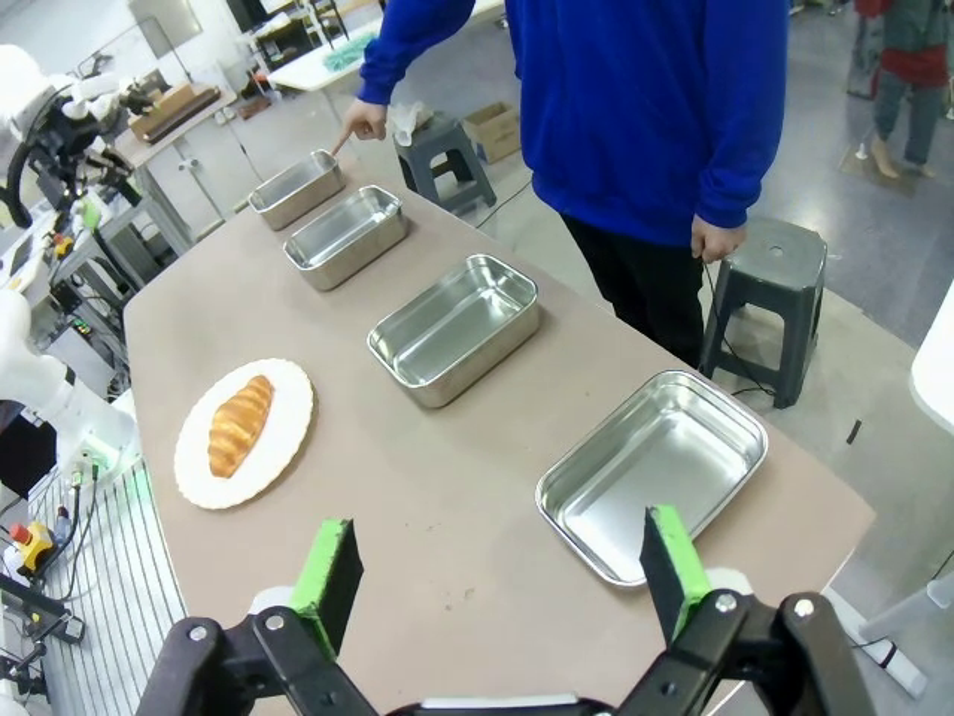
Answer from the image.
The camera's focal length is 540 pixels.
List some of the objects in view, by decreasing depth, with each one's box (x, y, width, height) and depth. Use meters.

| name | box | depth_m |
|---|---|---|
| cardboard box | [464, 101, 56, 63] | 2.428 |
| gray plastic stool | [395, 113, 101, 99] | 2.039 |
| cardboard box | [130, 84, 67, 58] | 1.791 |
| gray plastic stool | [701, 219, 126, 190] | 1.137 |
| rectangular metal tray | [249, 151, 95, 80] | 0.930 |
| rectangular metal tray | [283, 186, 124, 105] | 0.863 |
| rectangular metal tray | [368, 255, 172, 152] | 0.663 |
| white plate | [174, 359, 141, 151] | 0.623 |
| croissant | [209, 374, 65, 105] | 0.612 |
| rectangular metal tray | [537, 371, 231, 215] | 0.483 |

